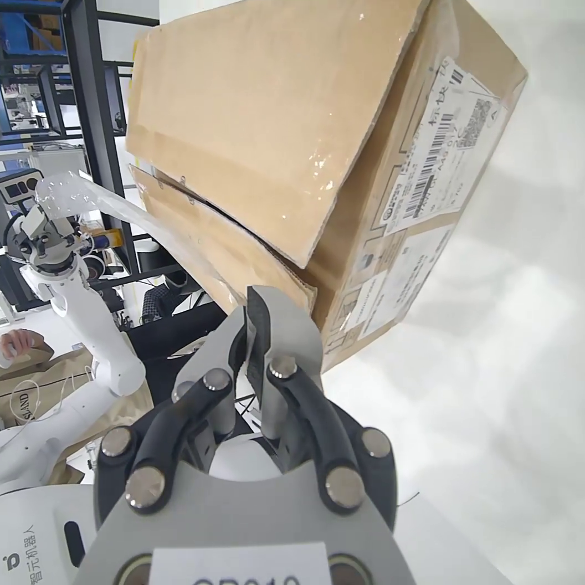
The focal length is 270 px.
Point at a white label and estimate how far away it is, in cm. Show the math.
Position in the image: (284, 563)
Opposite edges: (152, 563), (327, 563)
Size in pixels = 327 − 152 = 175 px
Actual size ≈ 3.2 cm
Depth = focal length × actual size / size in pixels = 270 × 3.2 / 175 = 4.9 cm
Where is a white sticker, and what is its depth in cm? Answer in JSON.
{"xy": [370, 289], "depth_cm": 19.0}
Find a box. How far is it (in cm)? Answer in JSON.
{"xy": [348, 140], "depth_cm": 11.0}
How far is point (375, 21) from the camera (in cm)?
9.5
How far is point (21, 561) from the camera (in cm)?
31.0
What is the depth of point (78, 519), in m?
0.38
